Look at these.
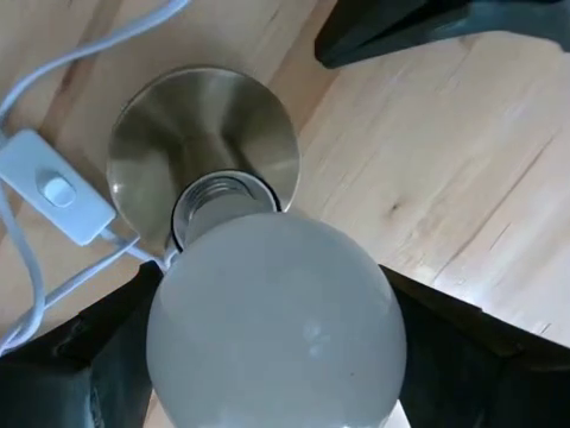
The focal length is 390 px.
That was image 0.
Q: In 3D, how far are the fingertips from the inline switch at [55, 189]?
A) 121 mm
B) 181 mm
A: A
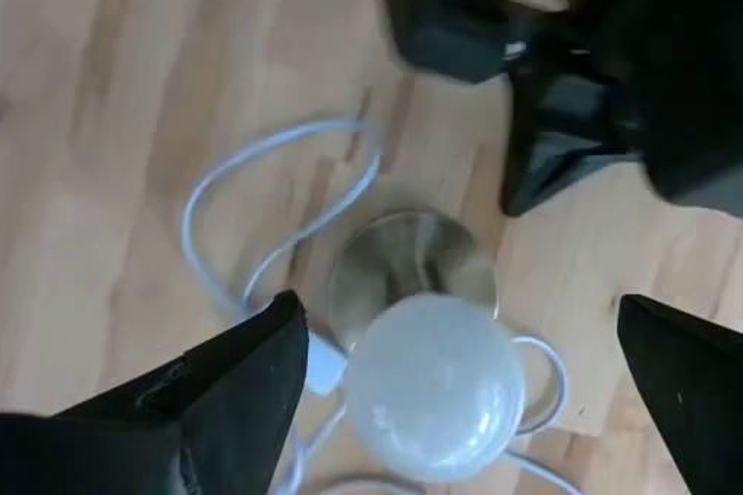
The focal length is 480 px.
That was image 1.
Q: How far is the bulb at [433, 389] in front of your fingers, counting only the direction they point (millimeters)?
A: 18 mm.
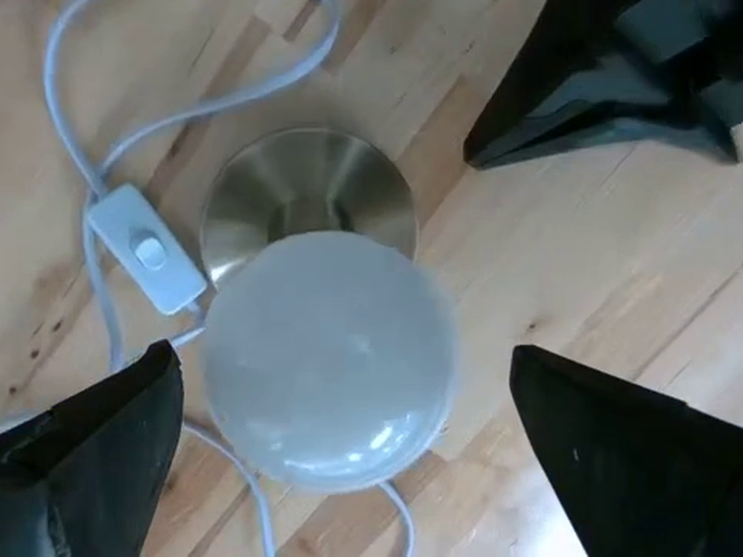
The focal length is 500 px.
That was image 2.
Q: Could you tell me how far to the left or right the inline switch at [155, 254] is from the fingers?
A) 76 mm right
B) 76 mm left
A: B
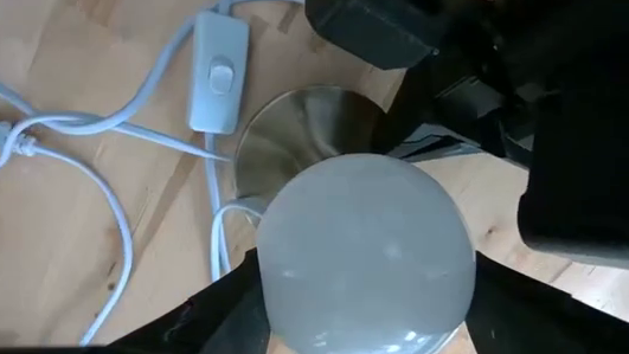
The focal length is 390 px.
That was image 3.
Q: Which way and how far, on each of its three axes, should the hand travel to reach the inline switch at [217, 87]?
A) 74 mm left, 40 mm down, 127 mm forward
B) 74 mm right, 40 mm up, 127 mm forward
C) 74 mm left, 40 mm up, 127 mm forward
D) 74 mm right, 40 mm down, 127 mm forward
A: C
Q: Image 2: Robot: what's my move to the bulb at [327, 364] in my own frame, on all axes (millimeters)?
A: 5 mm left, 6 mm up, 9 mm back.
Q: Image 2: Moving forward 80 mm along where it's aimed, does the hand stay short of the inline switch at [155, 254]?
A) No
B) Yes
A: B
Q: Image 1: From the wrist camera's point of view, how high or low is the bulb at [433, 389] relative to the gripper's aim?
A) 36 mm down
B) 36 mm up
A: A
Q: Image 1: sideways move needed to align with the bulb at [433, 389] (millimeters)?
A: 7 mm left.
